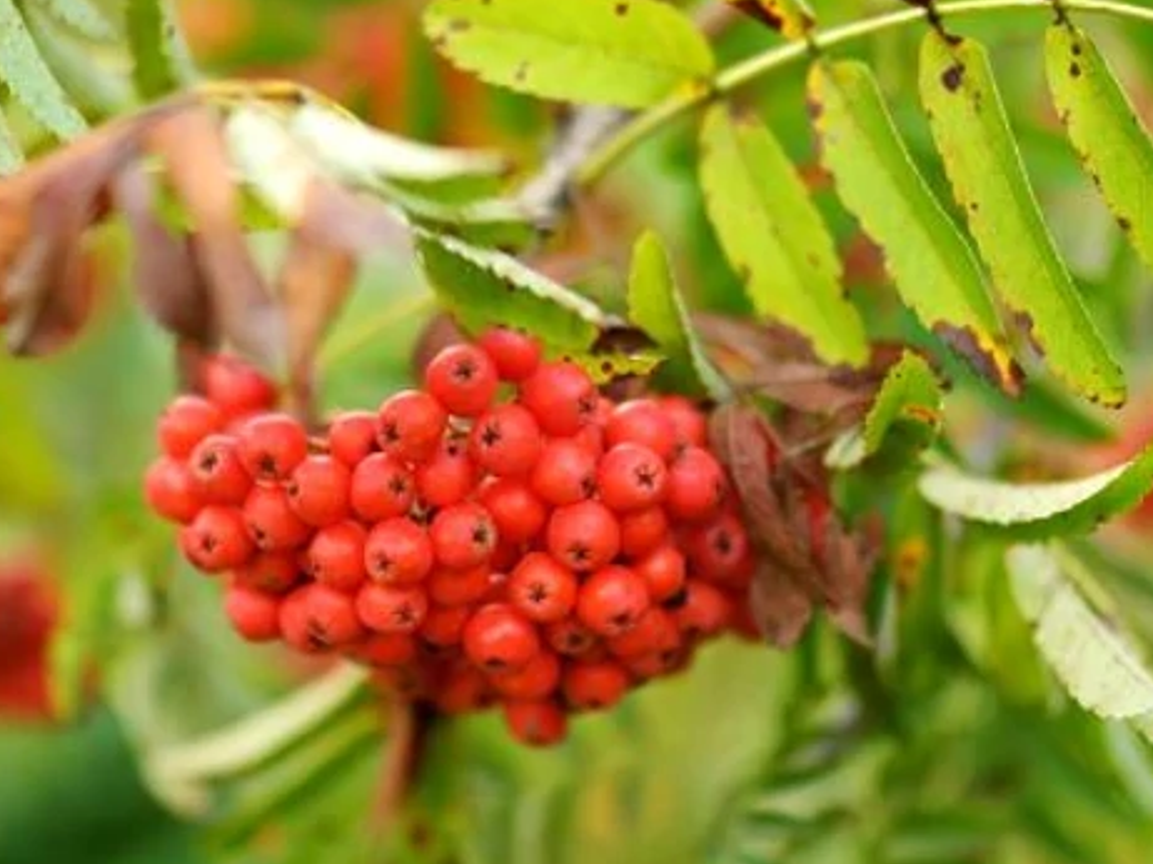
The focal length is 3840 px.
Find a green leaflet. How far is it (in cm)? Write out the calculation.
Position in the image: (1009, 216)
Opposite edges: (929, 31), (1109, 405)
Size in the image = √((1109 - 929)² + (405 - 31)²) = 415 px
Actual size ≈ 5.1 cm
Distance = focal length × actual size / size in the image = 3840 × 5.1 / 415 = 47.2 cm
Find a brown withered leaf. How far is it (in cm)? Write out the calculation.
Position in the image: (789, 530)
Opposite edges: (734, 400), (857, 640)
Size in the image = √((857 - 734)² + (640 - 400)²) = 270 px
Actual size ≈ 3.3 cm
Distance = focal length × actual size / size in the image = 3840 × 3.3 / 270 = 46.9 cm
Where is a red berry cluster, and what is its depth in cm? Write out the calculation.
Position in the image: (465, 530)
Opposite edges: (145, 480), (749, 575)
Size in the image = √((749 - 145)² + (575 - 480)²) = 611 px
Actual size ≈ 7.5 cm
Distance = focal length × actual size / size in the image = 3840 × 7.5 / 611 = 47.1 cm
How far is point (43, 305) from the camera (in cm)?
46.7
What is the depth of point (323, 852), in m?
0.570
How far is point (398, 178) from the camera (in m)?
0.480
